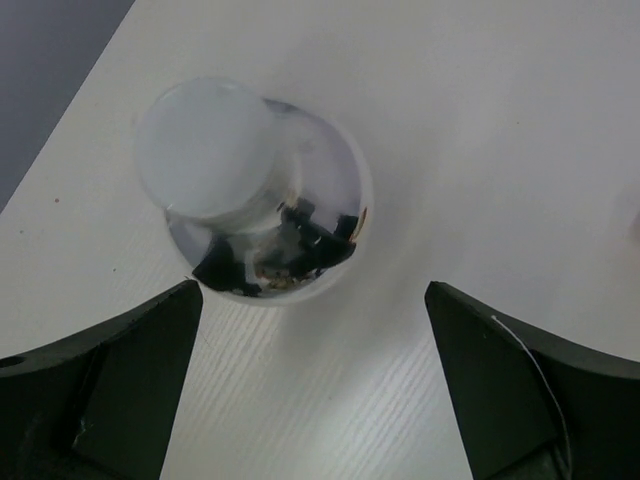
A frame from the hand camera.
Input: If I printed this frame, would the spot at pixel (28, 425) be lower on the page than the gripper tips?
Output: yes
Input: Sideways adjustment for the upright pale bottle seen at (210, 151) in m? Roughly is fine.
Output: left 0.02 m
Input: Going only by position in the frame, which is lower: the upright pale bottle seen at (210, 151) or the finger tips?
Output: the finger tips
